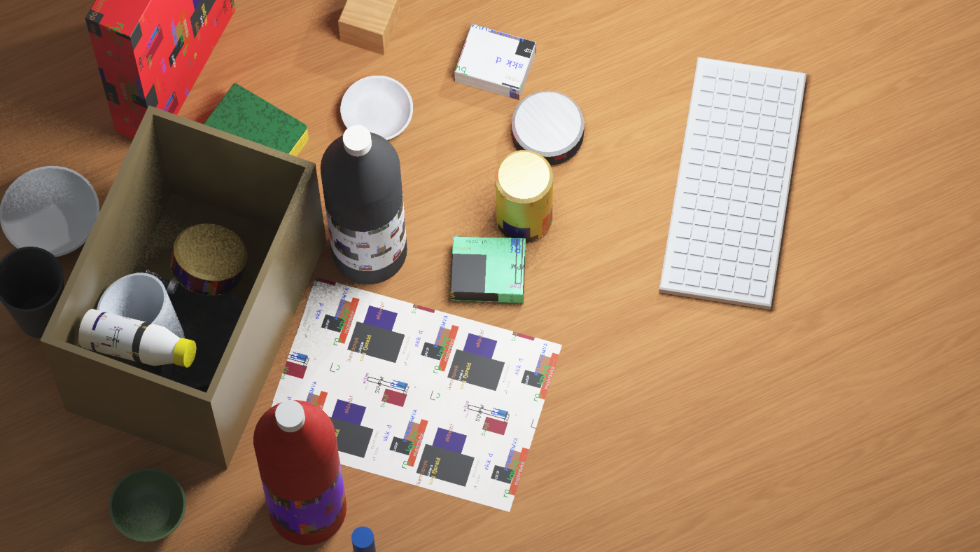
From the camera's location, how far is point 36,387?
390.2cm

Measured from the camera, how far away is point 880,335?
3.916 meters

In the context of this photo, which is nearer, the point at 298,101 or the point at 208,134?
the point at 208,134

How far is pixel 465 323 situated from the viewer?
392.6 centimetres

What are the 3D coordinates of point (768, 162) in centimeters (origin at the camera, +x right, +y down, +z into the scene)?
(32.6, -13.2, 398.4)

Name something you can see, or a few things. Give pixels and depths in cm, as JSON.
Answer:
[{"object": "bottle", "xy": [134, 340], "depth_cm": 372.9}, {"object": "bowl", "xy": [377, 106], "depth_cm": 402.8}]

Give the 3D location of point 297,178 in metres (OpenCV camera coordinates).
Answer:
(-0.215, -0.109, 3.801)

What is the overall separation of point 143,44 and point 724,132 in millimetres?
699

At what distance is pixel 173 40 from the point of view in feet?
12.785

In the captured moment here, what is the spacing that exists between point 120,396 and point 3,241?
31.4 centimetres

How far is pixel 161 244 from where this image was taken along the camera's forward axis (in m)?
3.965

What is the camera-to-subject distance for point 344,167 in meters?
3.705

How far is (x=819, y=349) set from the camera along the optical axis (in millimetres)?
3910

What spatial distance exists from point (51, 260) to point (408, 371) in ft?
1.394

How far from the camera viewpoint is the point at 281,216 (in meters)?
3.926

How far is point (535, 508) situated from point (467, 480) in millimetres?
83

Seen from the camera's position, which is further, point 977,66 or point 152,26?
point 977,66
